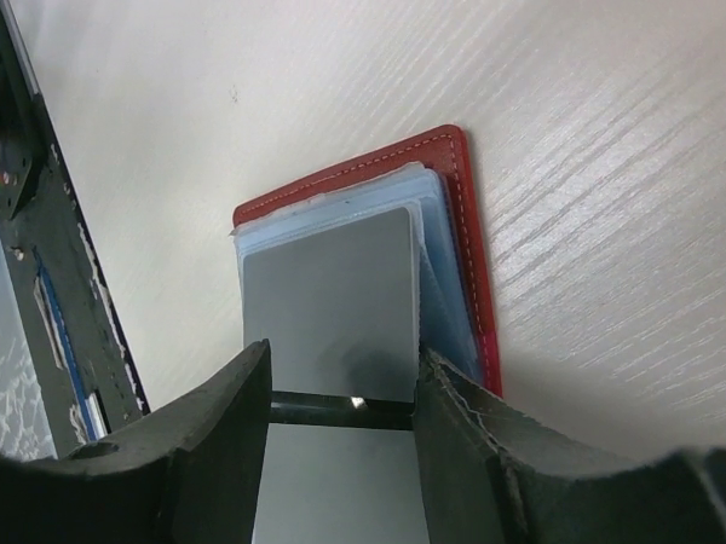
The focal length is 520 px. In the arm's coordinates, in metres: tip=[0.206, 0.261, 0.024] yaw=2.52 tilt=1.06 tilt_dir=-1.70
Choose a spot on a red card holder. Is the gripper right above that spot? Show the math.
Red card holder: pixel (438, 148)
Going straight down, the gripper lands at: (362, 347)
Offset right in the image ≈ 0.022 m
Offset up in the image ≈ 0.057 m
Image right, in the arm's axes = (cos(yaw), sin(yaw)) = (cos(2.52), sin(2.52)) = (-0.813, 0.582)
Image up, in the arm's axes = (-sin(yaw), cos(yaw)) = (-0.582, -0.813)
Move = offset right · image right + offset up · image up = 0.022 · (-0.813, 0.582) + 0.057 · (-0.582, -0.813) = (-0.051, -0.034) m
Goal = tip + move = (0.206, 0.261) + (-0.051, -0.034) = (0.155, 0.227) m
Length of the move = √((-0.051)² + (-0.034)²) = 0.061 m
Lined up (within 0.02 m)? 0.061 ≥ 0.02, so no
